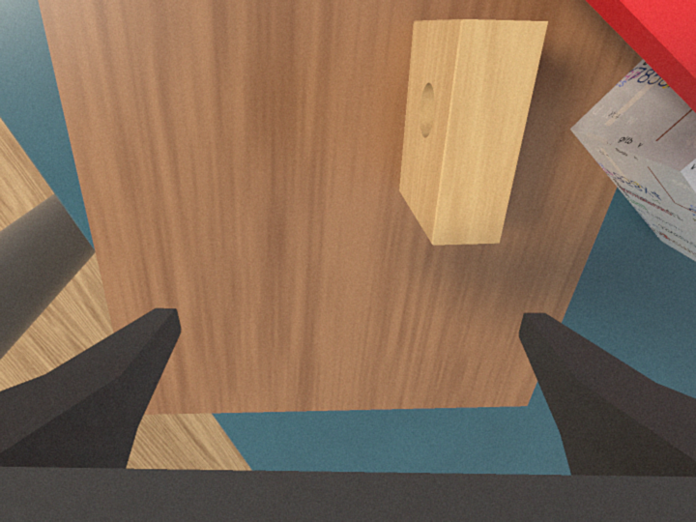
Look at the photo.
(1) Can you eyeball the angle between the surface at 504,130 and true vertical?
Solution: 90°
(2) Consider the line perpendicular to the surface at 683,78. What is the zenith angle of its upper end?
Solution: 90°
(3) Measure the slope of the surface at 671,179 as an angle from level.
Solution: 90°
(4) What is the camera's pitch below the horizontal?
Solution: 60°
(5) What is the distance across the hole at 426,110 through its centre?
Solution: 1.8 cm
